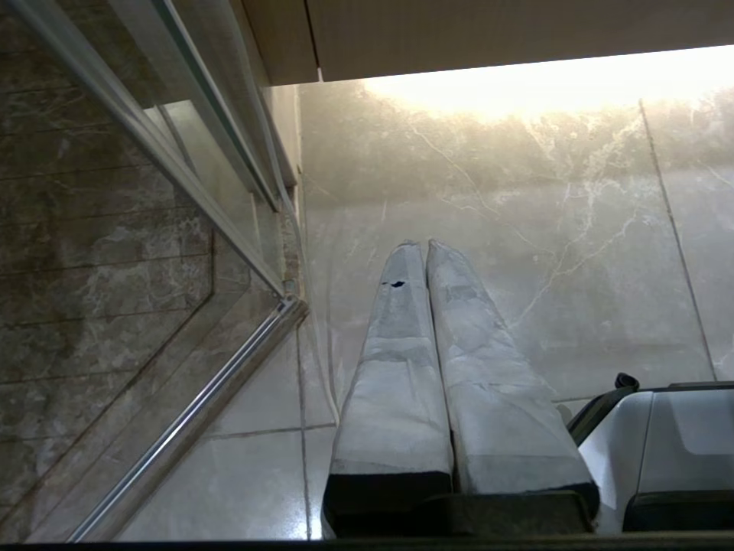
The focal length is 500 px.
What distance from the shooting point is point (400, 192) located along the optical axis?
0.744 meters

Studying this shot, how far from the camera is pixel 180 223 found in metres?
0.709

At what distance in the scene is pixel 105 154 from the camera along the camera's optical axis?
738 millimetres

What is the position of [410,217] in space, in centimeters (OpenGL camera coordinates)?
(6.1, 8.3, -73.2)

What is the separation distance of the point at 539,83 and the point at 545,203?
209 mm

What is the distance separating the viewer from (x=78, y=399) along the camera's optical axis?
2.069ft

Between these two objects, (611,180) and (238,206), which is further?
(611,180)

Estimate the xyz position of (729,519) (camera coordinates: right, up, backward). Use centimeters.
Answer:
(29.7, -19.9, -39.8)

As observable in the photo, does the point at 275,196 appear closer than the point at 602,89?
Yes

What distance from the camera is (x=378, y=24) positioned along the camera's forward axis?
1.648ft

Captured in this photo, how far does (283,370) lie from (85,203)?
369 mm

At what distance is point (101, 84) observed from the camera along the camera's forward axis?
252 mm

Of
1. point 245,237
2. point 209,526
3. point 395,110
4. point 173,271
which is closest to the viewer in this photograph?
point 245,237

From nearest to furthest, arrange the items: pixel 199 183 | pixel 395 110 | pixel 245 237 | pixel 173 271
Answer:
pixel 199 183 → pixel 245 237 → pixel 173 271 → pixel 395 110

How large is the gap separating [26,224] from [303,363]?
0.434 m

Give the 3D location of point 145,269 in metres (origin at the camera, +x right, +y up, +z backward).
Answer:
(-0.303, 0.007, -0.685)

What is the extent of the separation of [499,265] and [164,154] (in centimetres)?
51.1

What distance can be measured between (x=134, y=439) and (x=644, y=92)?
895 millimetres

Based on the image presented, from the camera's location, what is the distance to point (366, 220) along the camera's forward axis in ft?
2.402

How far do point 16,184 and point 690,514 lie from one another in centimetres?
89.7

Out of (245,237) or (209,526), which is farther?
(209,526)

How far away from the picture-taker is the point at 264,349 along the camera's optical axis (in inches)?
25.71

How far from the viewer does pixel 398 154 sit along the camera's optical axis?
76.2 cm
